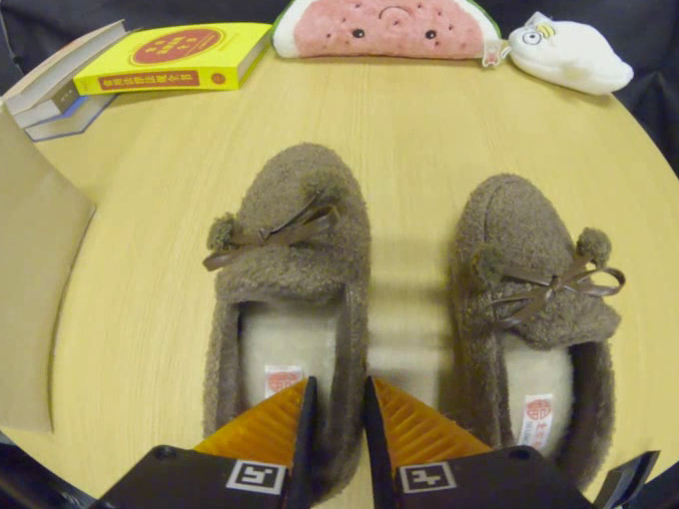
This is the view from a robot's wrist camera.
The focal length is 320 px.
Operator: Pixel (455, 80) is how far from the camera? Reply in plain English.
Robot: From the viewpoint of this photo, pixel (455, 80) is 13.6 in away.
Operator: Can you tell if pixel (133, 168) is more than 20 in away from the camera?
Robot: No.
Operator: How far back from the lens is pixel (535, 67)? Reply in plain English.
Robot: The distance from the camera to pixel (535, 67) is 12.8 in.
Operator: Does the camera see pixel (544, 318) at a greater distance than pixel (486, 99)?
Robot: No.
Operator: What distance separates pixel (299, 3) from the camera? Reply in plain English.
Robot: Pixel (299, 3) has a depth from the camera of 11.0 in.
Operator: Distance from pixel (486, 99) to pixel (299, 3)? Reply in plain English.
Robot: The distance of pixel (299, 3) from pixel (486, 99) is about 11.1 in.
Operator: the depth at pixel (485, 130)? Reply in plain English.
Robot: Pixel (485, 130) lies at roughly 11.5 in from the camera.
